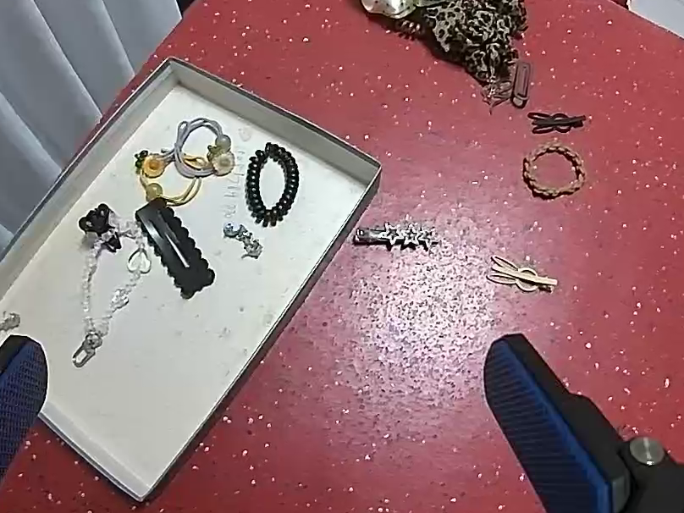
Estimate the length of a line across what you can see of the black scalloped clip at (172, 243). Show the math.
Real size ≈ 8.1 cm
Endpoints: (146, 202), (201, 290)
Size in pixels = √((201 − 146)² + (290 − 202)²) = 104 px
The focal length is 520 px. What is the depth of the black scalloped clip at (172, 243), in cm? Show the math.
Distance from the camera = focal length × real size / size in pixels = 520 × 8.1 / 104 = 40.5 cm
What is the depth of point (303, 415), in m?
0.332
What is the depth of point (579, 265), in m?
0.352
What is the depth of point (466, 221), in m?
0.380
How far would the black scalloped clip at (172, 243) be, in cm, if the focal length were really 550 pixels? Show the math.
Distance from the camera = focal length × real size / size in pixels = 550 × 8.1 / 104 = 42.8 cm
